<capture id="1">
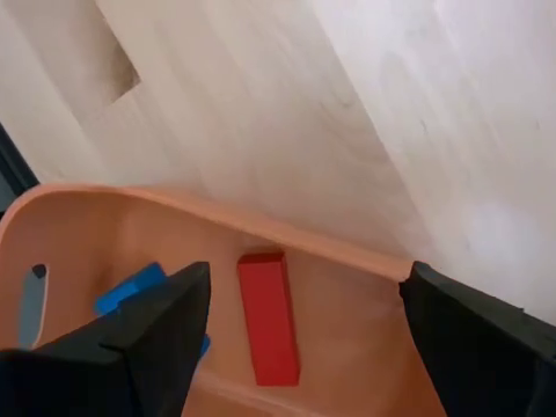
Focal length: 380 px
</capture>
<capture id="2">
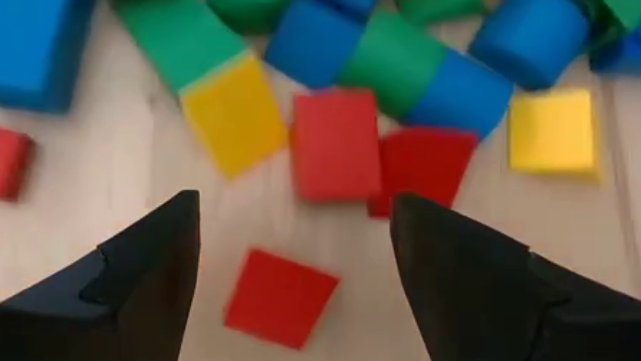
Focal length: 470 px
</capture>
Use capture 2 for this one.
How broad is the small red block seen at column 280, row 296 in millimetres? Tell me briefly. Looks like 31mm.
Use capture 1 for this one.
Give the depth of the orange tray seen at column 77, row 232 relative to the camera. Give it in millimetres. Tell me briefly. About 183mm from the camera.
